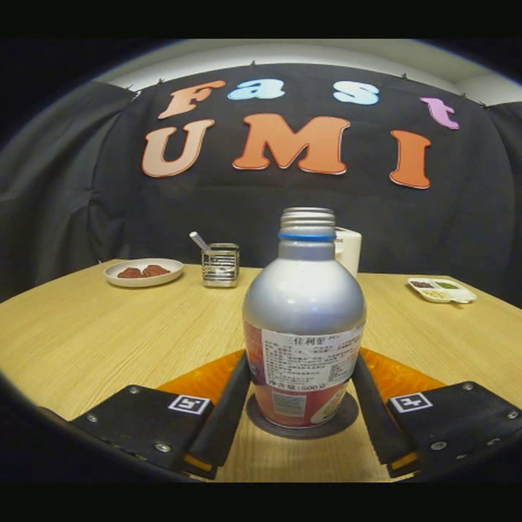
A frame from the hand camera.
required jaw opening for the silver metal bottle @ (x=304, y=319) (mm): 59
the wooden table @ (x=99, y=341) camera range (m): 0.223
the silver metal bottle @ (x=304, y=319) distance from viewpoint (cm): 9.8
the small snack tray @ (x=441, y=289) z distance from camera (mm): 528
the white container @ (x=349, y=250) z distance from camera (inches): 19.0
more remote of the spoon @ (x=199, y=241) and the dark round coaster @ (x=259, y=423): spoon
